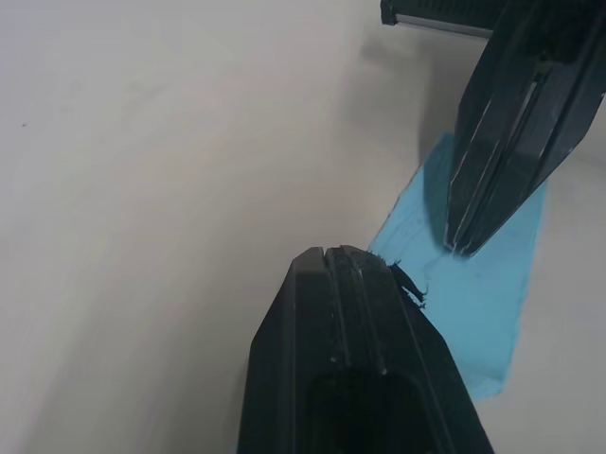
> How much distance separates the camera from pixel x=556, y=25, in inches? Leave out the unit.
3.5
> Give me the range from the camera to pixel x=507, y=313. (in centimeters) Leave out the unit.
9.4
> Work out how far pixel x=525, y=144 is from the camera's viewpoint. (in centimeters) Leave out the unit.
8.9
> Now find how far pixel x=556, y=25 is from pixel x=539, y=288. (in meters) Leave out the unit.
0.066
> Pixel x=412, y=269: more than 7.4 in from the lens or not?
Nope.
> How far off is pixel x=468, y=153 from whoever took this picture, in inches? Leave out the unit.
3.8
